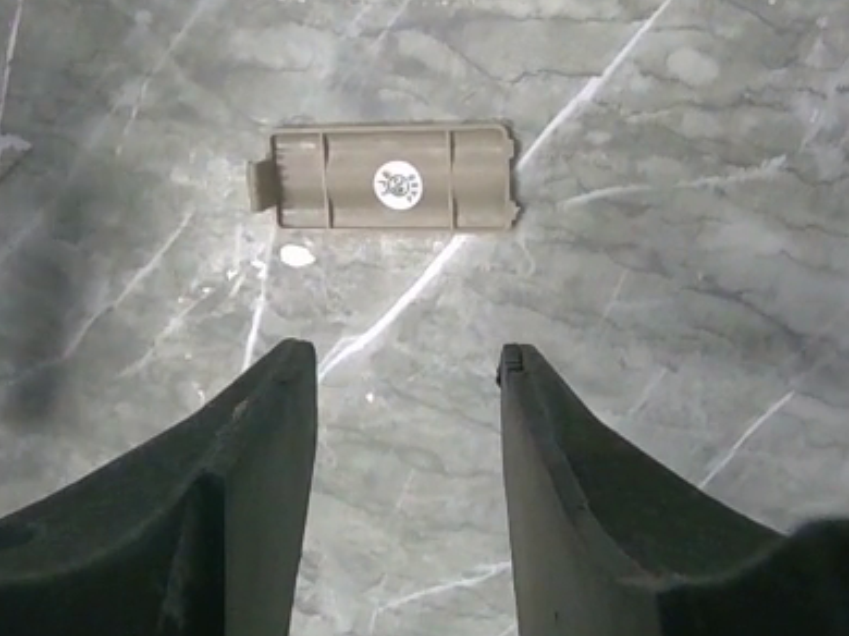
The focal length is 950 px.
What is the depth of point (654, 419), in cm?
21.0
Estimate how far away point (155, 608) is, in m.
0.068
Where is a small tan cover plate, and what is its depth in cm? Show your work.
Location: (386, 177)
Edges: (249, 181), (510, 177)
Span in the image = sqrt((510 - 249)^2 + (181 - 177)^2) = 261 px
Physical span: about 6.1 cm
Depth = focal length * physical span / span in the image = 950 * 6.1 / 261 = 22.2 cm
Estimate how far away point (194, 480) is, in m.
0.088
